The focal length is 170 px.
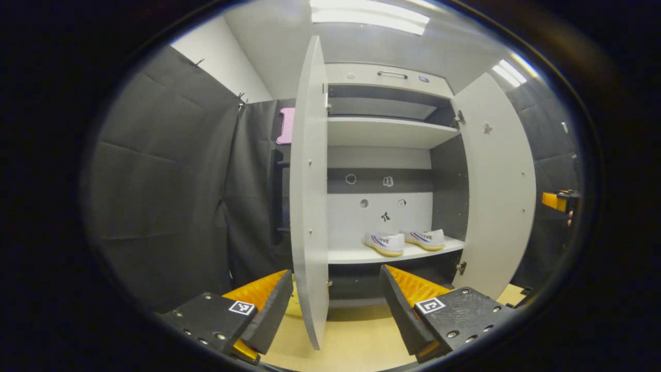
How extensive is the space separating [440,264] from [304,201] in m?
0.696

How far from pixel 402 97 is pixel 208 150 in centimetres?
107.5

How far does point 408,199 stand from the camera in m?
0.727

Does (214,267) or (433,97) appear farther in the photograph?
(214,267)

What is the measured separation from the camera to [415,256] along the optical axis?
0.420 m

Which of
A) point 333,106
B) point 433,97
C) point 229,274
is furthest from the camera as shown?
point 229,274

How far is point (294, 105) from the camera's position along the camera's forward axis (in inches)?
44.64

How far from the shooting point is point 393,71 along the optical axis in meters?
0.443

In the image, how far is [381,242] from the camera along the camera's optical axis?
472 mm

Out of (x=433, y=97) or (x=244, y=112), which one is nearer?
(x=433, y=97)

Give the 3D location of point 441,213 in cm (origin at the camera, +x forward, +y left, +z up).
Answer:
(61.9, -49.9, -12.9)

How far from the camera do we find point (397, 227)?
28.60 inches

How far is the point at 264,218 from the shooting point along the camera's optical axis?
0.981 m

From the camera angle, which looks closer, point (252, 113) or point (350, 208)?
point (350, 208)

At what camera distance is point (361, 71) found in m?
0.456

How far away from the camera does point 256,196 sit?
0.992m

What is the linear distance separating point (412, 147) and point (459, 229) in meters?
0.481

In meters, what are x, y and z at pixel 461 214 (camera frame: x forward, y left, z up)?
(0.464, -0.486, -0.108)

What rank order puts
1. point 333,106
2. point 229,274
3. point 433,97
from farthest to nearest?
point 229,274
point 333,106
point 433,97

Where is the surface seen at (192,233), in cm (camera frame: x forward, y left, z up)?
(63.2, 74.9, -27.6)

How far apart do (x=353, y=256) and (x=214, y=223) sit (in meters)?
0.855

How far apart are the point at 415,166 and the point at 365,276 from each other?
2.097 ft

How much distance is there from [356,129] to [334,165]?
0.241m
